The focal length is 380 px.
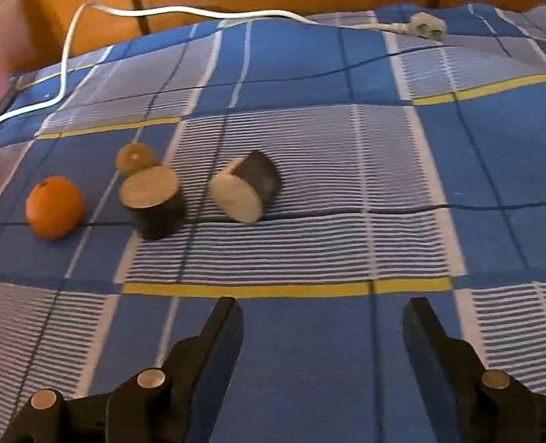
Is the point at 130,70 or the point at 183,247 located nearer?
the point at 183,247

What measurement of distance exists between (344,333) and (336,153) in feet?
0.40

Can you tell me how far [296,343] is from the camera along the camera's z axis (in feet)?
0.51

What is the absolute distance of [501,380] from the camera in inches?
2.66

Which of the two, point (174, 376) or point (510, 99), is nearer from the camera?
point (174, 376)

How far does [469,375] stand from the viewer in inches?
2.86

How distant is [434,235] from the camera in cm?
17.8

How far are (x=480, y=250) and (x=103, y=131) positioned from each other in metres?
0.30

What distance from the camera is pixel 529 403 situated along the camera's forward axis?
5.9 cm

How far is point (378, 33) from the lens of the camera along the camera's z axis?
28.8 centimetres

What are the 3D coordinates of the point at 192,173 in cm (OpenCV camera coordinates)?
(-5.4, -3.2, 24.7)

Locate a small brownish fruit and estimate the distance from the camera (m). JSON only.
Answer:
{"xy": [136, 159], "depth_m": 0.237}

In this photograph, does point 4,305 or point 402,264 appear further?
point 4,305

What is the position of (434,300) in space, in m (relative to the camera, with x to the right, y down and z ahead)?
(0.070, 0.036, 0.154)

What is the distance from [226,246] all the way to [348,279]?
0.07 m

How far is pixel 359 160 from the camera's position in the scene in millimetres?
228

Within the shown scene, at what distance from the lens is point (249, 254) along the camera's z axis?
0.630 feet

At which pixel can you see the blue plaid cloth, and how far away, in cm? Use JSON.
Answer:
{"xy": [516, 174], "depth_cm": 19.4}

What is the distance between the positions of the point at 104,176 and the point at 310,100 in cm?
16.5
